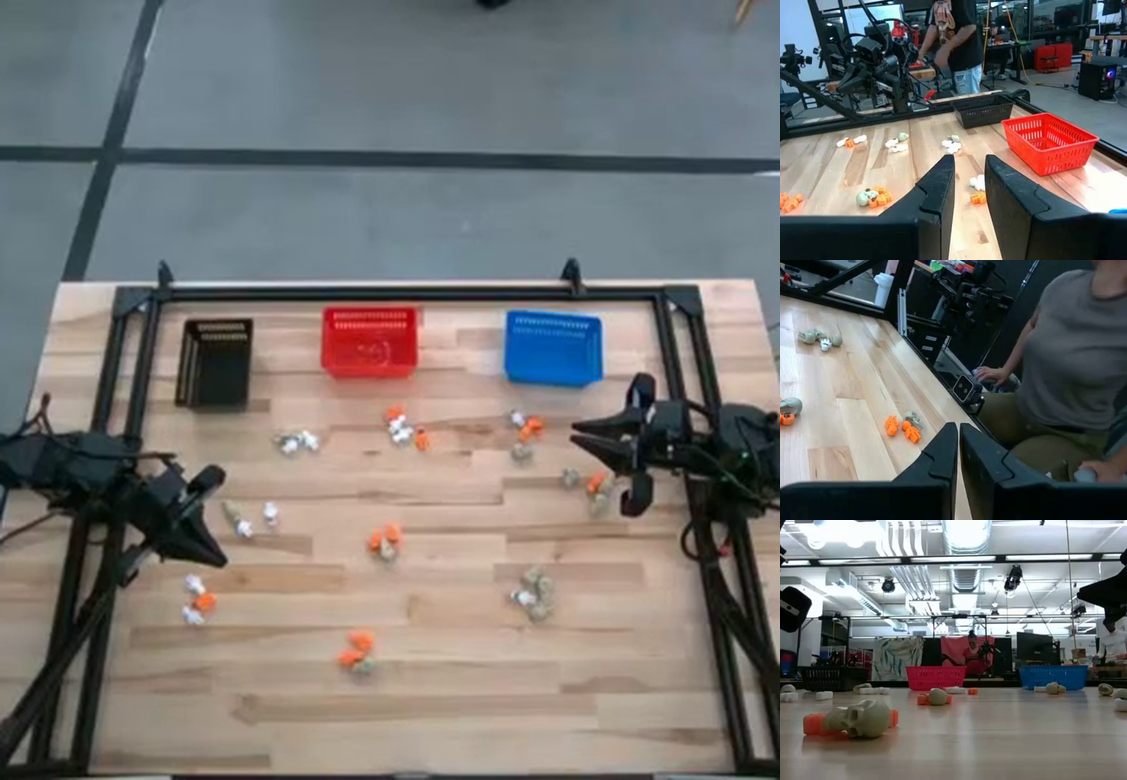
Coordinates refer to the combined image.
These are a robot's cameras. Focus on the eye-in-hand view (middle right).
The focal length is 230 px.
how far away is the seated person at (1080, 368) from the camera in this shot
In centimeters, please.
52.9 centimeters
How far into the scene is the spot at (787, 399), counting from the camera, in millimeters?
255 millimeters
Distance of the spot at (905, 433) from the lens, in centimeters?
32.1 centimeters
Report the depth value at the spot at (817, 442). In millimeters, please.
247 millimeters
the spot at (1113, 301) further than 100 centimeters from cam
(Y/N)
N
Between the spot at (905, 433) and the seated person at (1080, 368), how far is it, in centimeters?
41.5 centimeters
